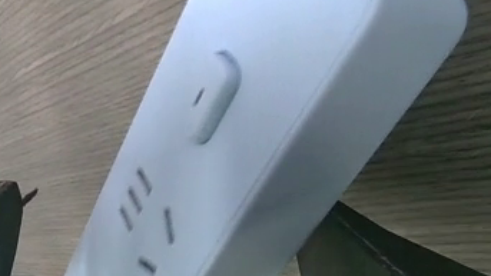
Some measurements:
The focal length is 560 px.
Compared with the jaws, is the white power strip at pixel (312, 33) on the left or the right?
Right.

